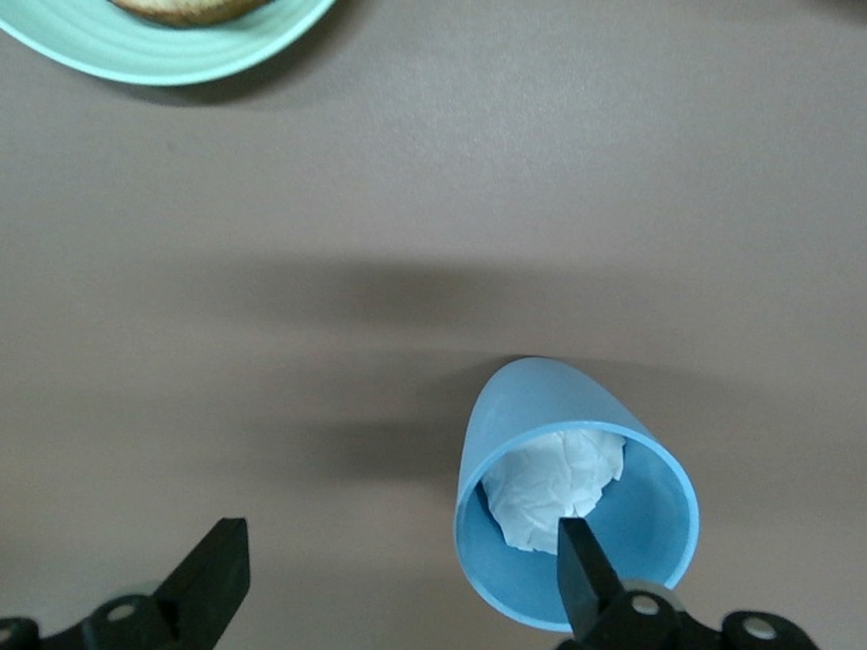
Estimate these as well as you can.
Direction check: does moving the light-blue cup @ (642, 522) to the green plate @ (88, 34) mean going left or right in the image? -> left
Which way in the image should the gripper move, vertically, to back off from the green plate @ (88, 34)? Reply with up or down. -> down
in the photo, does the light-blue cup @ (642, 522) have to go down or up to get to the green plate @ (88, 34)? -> up
